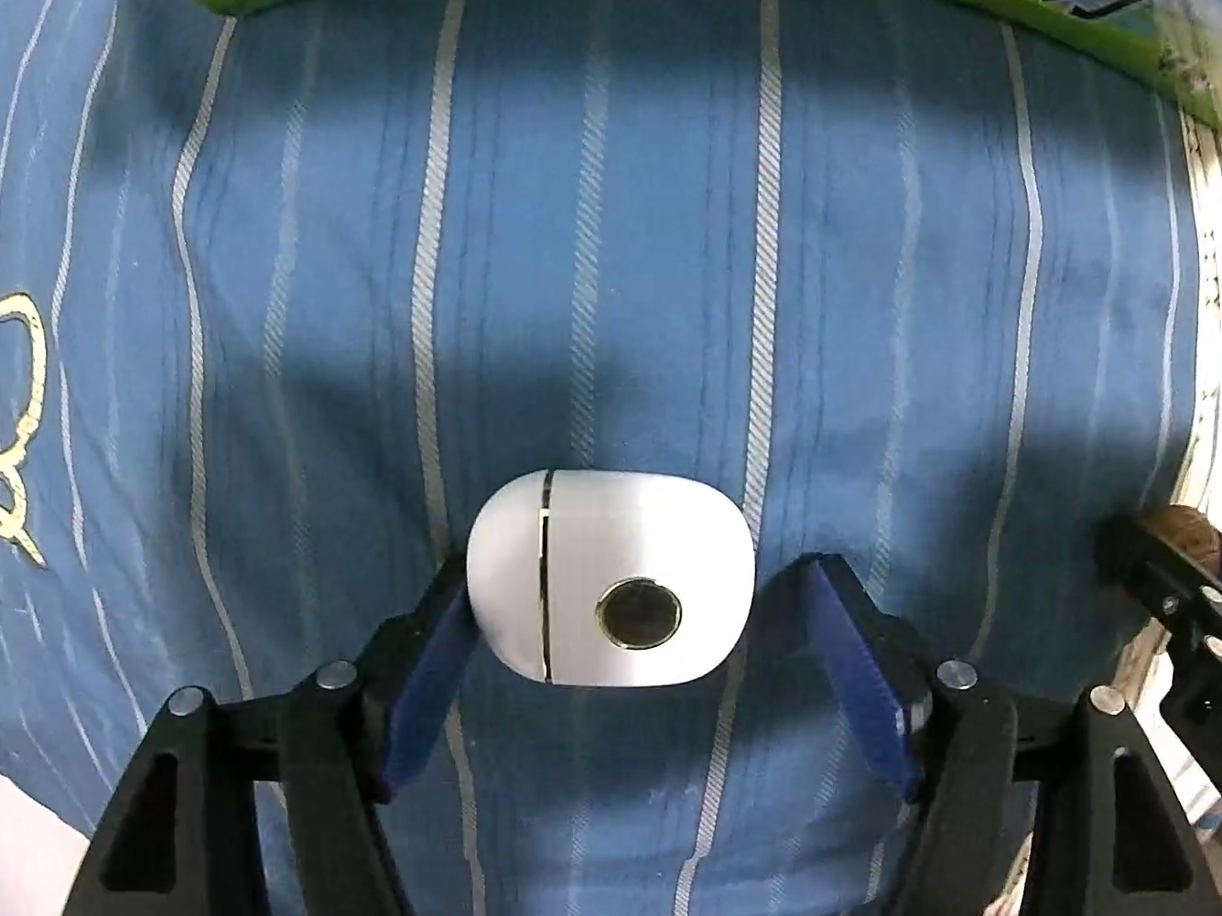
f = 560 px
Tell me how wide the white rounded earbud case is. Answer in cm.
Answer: 4.9 centimetres
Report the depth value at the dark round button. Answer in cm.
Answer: 9.0 centimetres
